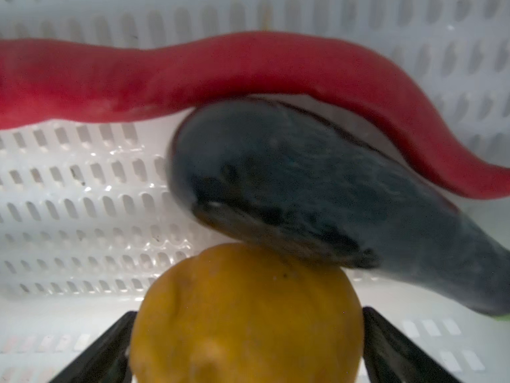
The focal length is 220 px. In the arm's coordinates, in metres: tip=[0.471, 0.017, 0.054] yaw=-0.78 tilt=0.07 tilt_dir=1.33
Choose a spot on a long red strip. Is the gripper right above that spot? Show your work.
Long red strip: at (0, 84)
Where the gripper would land: (245, 267)
Error right in the image ≈ -0.076 m
Error up in the image ≈ 0.084 m
Image right, in the arm's axes = (cos(yaw), sin(yaw)) = (cos(-0.78), sin(-0.78)) = (0.711, -0.703)
Image up, in the arm's axes = (-sin(yaw), cos(yaw)) = (0.703, 0.711)
Move = error right · image right + error up · image up = -0.076 · (0.711, -0.703) + 0.084 · (0.703, 0.711) = (0.005, 0.113) m
New position = tip + move = (0.471, 0.017) + (0.005, 0.113) = (0.476, 0.130) m
Distance to move = √(0.005² + 0.113²) = 0.113 m
Lined up (within 0.02 m)? 0.113 ≥ 0.02, so no
